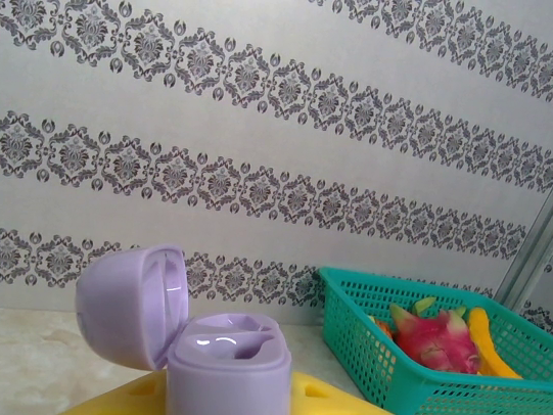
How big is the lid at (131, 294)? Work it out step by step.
Actual span ≈ 2.1 cm
Edges: (131, 249), (131, 367)
Span in pixels = 367 - 249 = 118 px
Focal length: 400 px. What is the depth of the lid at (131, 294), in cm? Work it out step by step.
Distance = focal length · actual span / span in pixels = 400 · 2.1 / 118 = 7.1 cm
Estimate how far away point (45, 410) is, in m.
0.37
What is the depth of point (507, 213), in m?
0.71
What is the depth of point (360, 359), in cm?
52.1
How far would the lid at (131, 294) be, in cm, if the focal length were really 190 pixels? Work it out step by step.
Distance = focal length · actual span / span in pixels = 190 · 2.1 / 118 = 3.4 cm
